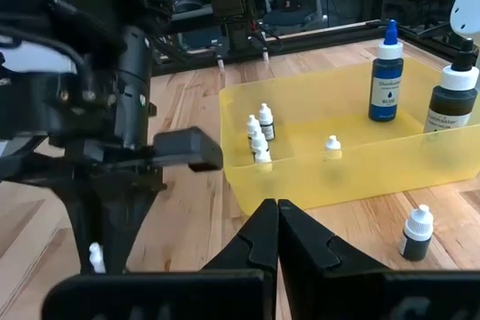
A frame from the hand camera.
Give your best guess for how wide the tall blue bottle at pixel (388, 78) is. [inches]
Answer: 1.4 inches, roughly.
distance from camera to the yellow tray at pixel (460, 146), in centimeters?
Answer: Roughly 24.4 centimeters.
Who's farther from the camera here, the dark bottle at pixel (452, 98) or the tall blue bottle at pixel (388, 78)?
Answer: The tall blue bottle.
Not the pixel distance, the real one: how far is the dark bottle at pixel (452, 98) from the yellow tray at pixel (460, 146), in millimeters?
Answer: ~44 millimeters
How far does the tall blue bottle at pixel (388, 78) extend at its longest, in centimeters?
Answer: That's around 11.9 centimeters.
